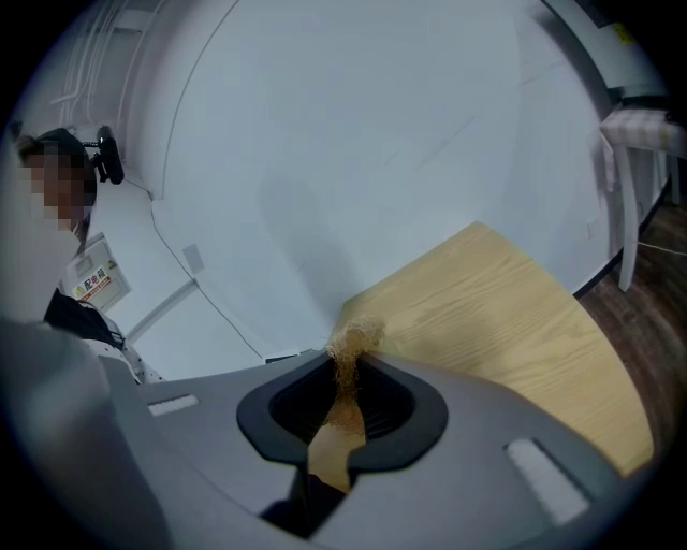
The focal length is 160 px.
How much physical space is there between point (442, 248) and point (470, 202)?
0.16 m

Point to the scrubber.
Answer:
(350,349)

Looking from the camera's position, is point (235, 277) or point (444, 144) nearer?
point (444, 144)

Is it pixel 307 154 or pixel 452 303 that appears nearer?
pixel 452 303

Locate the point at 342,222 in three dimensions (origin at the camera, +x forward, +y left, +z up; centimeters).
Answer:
(52.8, -0.2, 15.4)

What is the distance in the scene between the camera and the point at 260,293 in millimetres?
845

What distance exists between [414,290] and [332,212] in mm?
352

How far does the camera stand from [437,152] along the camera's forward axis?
34.2cm

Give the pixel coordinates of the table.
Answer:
(506, 312)

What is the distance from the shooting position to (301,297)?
2.499 feet

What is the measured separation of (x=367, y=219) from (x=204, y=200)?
32.30 inches

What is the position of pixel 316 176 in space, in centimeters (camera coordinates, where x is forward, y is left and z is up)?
(47.1, 8.3, 29.3)

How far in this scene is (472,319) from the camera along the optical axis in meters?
0.22

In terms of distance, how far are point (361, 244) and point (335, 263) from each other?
0.13 m

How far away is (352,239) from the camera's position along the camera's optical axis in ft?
1.80

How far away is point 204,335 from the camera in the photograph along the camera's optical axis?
777 mm

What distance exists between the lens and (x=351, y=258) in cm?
58.7

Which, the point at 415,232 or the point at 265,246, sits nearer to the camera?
the point at 415,232

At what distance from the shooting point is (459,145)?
312 mm
